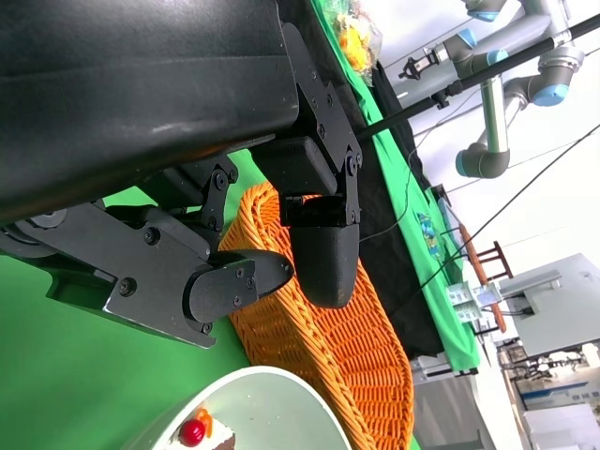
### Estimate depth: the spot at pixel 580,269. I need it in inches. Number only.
55.4

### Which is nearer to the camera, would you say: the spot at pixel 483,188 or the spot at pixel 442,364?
spot at pixel 442,364

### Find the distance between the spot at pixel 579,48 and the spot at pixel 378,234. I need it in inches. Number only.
53.2

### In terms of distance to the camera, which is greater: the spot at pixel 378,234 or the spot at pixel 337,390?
spot at pixel 378,234

